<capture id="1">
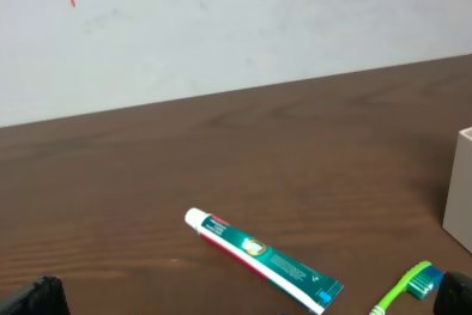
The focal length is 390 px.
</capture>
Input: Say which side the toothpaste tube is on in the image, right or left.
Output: Right.
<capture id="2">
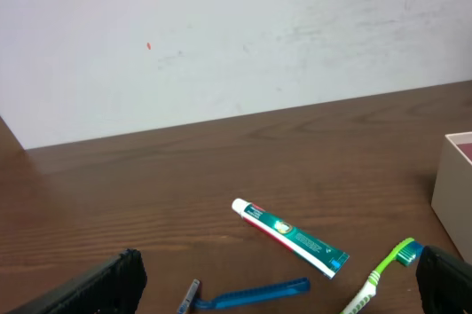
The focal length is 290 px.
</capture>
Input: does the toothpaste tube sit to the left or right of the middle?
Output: Right.
